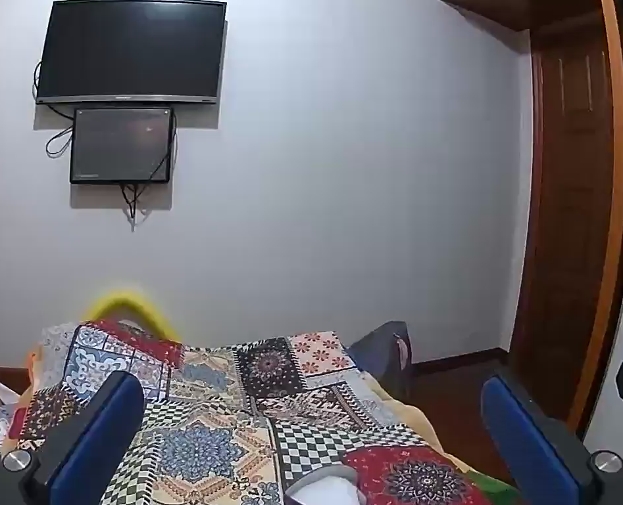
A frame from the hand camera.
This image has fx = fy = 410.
What's the distance from my viewpoint to the surface at (413, 246) in meters? Digits only.
1.93
Tell me the distance from the viewpoint to the surface at (460, 226). Measure in meters. Digits only.
2.01
Which has the larger depth value, the surface at (237, 40) or the surface at (337, 310)?
surface at (337, 310)
